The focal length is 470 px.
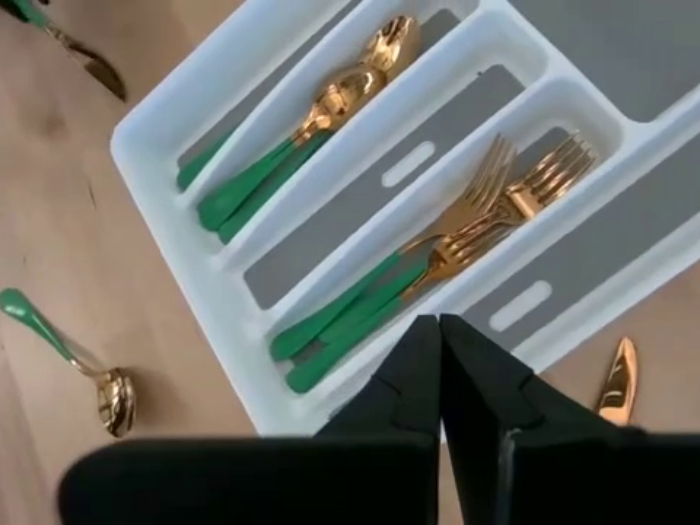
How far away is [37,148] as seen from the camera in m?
0.469

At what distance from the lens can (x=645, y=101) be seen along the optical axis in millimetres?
270

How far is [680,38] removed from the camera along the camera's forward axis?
10.51 inches

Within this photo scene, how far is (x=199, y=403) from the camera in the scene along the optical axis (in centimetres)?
36.0

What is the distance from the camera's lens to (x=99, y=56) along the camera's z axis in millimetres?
458

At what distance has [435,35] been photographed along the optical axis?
0.325 meters

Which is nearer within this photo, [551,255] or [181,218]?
[551,255]

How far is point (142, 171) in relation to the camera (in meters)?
0.360

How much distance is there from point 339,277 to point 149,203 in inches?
5.74

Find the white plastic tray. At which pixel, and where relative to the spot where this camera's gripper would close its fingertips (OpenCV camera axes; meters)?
(409, 152), offset (0.021, -0.094, 0.216)

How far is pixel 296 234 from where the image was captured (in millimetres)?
347

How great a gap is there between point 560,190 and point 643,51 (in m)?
0.102

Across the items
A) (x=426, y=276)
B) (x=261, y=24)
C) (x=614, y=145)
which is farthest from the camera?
(x=261, y=24)

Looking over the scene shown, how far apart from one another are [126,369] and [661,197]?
15.67 inches

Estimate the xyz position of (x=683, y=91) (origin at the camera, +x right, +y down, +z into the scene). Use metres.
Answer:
(0.198, -0.102, 0.263)

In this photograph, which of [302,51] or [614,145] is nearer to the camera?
[614,145]

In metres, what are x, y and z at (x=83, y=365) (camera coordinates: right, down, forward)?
(-0.215, 0.083, 0.404)

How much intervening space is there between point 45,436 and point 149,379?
11.2 cm
